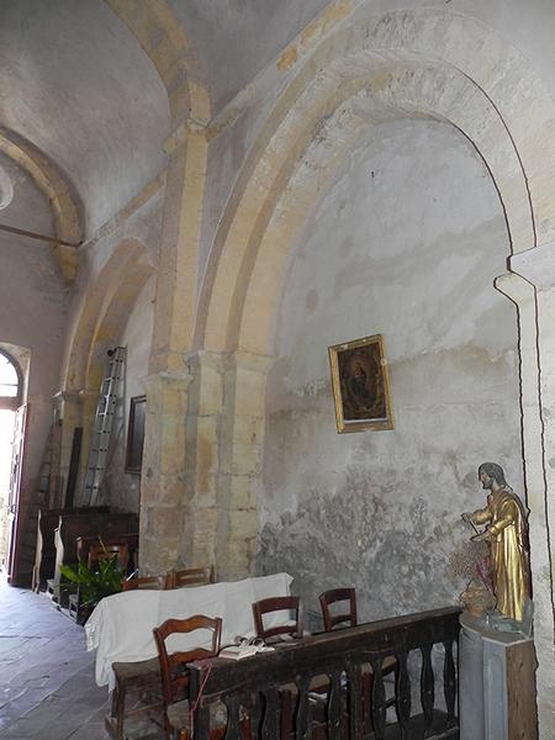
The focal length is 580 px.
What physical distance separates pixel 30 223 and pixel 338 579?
28.5 feet

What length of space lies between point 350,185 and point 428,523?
305cm

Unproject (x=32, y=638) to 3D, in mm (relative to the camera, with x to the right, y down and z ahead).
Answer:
(-2603, 2852, 6176)

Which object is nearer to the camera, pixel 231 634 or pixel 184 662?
pixel 184 662

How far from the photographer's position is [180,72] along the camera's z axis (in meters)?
6.54

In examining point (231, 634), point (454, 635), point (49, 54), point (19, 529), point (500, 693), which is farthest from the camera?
point (19, 529)

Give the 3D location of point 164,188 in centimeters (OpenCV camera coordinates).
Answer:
(-144, -233, 743)

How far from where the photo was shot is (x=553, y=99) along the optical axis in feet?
9.69

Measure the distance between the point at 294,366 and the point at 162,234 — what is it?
2316mm

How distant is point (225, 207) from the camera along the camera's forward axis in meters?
5.92

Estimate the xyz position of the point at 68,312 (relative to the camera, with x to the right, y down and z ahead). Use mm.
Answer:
(-3812, -1046, 10594)

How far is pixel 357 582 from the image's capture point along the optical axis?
15.2ft

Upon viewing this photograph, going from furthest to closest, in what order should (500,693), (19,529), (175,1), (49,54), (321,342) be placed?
1. (19,529)
2. (49,54)
3. (175,1)
4. (321,342)
5. (500,693)

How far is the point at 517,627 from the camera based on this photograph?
2932mm

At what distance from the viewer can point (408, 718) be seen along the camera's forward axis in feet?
10.3

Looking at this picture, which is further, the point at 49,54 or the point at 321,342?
the point at 49,54

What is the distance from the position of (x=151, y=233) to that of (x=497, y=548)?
6298 mm

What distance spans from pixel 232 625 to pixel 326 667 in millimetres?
1764

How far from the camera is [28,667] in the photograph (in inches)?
207

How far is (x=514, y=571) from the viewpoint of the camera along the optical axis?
302 cm

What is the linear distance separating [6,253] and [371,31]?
8.02m

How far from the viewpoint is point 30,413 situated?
10.1m

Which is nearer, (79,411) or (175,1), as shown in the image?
(175,1)
